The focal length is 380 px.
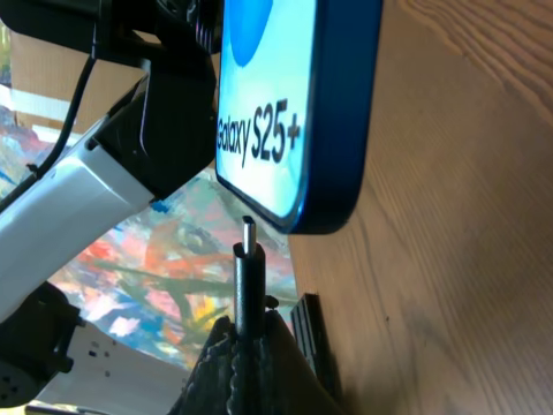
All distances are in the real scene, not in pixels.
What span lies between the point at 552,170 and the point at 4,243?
15.87 inches

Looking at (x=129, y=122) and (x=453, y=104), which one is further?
(x=453, y=104)

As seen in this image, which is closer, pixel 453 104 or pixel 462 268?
pixel 462 268

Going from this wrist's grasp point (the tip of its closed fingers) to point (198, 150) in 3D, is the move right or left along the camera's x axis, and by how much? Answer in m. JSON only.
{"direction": "left", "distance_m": 0.035}

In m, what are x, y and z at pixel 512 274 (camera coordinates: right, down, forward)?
(0.189, 0.054, 0.321)

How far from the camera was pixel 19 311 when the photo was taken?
0.287 meters

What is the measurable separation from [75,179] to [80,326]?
18.7 cm

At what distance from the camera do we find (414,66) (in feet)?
1.658

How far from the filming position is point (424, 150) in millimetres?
453

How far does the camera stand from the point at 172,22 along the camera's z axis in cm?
17.8

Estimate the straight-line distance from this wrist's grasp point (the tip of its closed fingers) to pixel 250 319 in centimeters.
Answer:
1.5

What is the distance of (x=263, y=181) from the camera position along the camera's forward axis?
6.1 centimetres

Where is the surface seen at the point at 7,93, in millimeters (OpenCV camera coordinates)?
(-558, -236, 717)

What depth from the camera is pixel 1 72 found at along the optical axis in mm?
688

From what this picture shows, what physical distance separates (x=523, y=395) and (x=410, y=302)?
5.38 inches

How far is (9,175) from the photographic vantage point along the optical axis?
2.798 feet

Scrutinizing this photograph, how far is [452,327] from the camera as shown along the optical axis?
36.3 centimetres

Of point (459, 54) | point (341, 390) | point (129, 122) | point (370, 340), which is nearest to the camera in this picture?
point (129, 122)

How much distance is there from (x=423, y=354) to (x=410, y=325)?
1.28 inches

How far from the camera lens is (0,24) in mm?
632

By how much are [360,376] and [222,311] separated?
910 millimetres

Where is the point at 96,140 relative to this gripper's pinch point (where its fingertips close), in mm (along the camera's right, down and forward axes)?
(-95, -74, 112)

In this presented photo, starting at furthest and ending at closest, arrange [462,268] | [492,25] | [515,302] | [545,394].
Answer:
[492,25] > [462,268] > [515,302] > [545,394]

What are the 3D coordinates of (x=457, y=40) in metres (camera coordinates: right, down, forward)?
(0.203, -0.188, 0.440)

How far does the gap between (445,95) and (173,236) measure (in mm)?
797

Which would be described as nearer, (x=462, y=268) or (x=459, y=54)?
(x=462, y=268)

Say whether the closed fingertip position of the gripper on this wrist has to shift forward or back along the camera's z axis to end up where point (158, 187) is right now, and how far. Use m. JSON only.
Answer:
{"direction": "forward", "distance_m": 0.125}
